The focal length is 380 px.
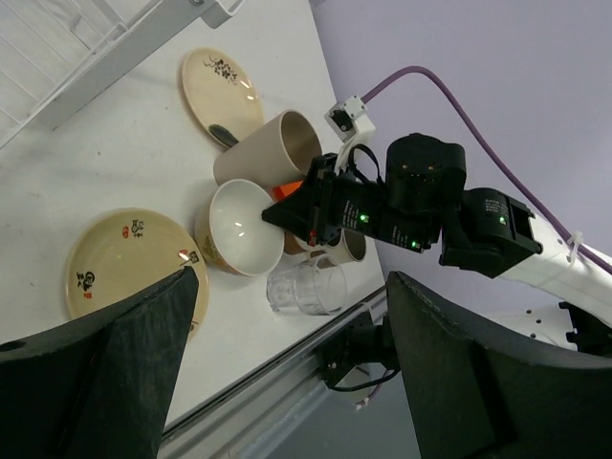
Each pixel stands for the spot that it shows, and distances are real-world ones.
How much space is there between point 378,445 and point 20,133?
0.709 metres

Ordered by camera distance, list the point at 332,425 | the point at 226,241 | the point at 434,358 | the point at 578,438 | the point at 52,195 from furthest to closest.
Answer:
the point at 332,425
the point at 226,241
the point at 52,195
the point at 434,358
the point at 578,438

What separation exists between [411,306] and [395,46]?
862mm

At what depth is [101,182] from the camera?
37.1cm

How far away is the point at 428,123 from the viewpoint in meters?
0.819

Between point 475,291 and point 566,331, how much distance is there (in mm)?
347

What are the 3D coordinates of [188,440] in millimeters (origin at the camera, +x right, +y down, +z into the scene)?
(-119, 215, 382)

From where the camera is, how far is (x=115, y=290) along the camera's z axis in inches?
13.94

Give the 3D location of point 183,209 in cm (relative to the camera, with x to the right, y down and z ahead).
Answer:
(-14.5, -2.6, 44.6)

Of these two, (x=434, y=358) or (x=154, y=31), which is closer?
(x=434, y=358)

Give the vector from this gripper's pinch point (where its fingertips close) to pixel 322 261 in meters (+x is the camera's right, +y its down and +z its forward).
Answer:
(0.031, 0.023, 0.364)

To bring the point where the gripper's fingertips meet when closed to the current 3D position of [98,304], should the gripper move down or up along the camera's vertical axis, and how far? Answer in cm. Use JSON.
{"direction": "down", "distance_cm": 4.8}

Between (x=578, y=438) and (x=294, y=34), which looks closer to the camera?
(x=578, y=438)

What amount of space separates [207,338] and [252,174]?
20.6cm

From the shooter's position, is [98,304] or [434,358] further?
[98,304]

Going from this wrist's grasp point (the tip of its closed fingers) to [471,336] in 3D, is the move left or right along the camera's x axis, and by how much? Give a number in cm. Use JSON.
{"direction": "right", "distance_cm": 4.3}

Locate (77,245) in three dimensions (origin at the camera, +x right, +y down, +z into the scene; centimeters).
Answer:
(-20.0, 1.2, 32.8)

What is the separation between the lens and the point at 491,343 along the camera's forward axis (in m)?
0.076

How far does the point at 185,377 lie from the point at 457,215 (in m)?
0.325

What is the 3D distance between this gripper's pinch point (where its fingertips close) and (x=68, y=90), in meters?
0.205

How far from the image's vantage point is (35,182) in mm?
322

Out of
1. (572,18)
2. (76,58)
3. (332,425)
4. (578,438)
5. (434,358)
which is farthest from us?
(572,18)

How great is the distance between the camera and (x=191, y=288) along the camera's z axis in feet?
0.479

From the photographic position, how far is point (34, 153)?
0.327 meters

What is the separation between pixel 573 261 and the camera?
374 millimetres

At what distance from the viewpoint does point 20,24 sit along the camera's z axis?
1.118ft

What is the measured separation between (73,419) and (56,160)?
0.340m
